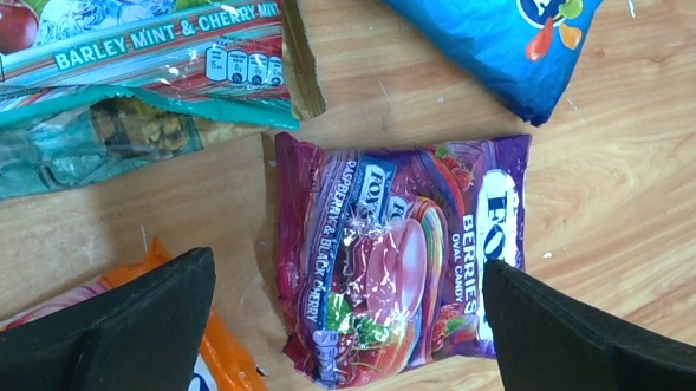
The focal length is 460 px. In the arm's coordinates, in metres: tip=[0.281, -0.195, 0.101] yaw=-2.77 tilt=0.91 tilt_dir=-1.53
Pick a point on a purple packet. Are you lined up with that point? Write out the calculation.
Purple packet: pixel (401, 261)
Spot straight below the gripper: (290, 240)
Offset right in the image ≈ 0.050 m
Offset up in the image ≈ -0.010 m
Image right, in the arm's axes = (cos(yaw), sin(yaw)) = (cos(-2.77), sin(-2.77)) = (-0.932, -0.363)
Image up, in the arm's axes = (-sin(yaw), cos(yaw)) = (0.363, -0.932)
Move = offset right × image right + offset up × image up = 0.050 × (-0.932, -0.363) + (-0.010) × (0.363, -0.932) = (-0.050, -0.009) m
Target = tip + move = (0.281, -0.195) + (-0.050, -0.009) = (0.231, -0.204) m
Distance to move = √((-0.050)² + (-0.009)²) = 0.051 m
Lined up (within 0.02 m)? 0.051 ≥ 0.02, so no
